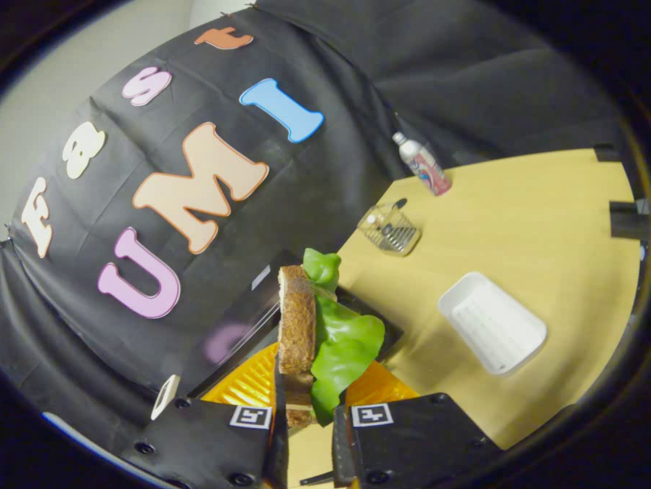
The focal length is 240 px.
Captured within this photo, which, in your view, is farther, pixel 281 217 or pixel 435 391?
pixel 281 217

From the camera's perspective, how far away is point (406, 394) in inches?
2.97

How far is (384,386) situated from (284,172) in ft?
2.380

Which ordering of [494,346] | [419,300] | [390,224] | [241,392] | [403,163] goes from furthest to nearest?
1. [403,163]
2. [390,224]
3. [419,300]
4. [494,346]
5. [241,392]

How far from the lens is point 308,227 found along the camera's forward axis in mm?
759

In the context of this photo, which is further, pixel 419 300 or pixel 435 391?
pixel 419 300

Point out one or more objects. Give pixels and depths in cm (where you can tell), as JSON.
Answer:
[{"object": "sandwich", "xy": [305, 333], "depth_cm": 9.6}, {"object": "toaster oven", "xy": [247, 318]}, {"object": "bench", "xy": [530, 216]}, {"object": "white tray", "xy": [492, 322], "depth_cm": 22.3}]

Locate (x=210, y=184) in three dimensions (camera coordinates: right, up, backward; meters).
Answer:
(-0.341, 0.208, -0.630)

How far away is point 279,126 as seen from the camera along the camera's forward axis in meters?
0.688

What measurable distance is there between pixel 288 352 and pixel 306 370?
13 mm

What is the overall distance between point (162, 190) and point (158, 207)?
6.0 centimetres

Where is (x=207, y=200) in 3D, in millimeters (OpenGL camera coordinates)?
(-346, 153, -634)

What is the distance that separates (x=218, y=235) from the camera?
66.0 cm

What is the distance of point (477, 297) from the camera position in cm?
26.5

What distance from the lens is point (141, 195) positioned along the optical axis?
554 millimetres

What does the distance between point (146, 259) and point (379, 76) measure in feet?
3.853

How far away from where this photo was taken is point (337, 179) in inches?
30.61

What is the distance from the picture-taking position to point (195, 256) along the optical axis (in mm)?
641
